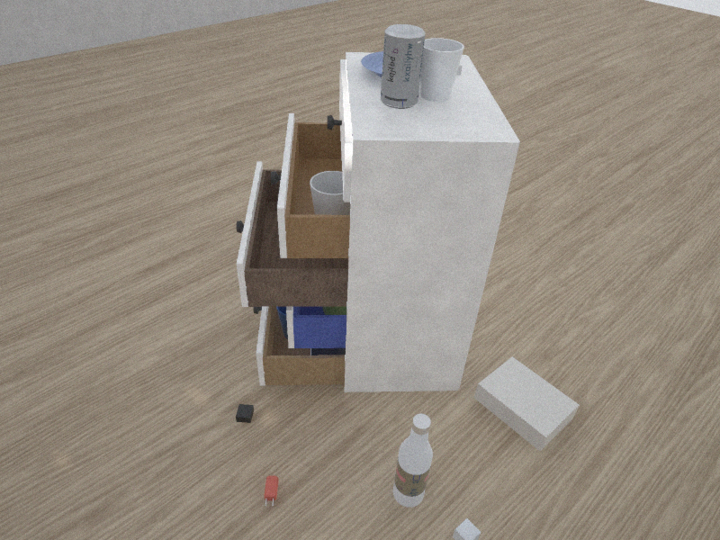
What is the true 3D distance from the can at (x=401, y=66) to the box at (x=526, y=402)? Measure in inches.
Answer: roughly 28.9 in
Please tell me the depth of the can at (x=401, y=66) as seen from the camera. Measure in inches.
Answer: roughly 34.9 in
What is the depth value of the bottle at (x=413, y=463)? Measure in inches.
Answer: roughly 36.9 in
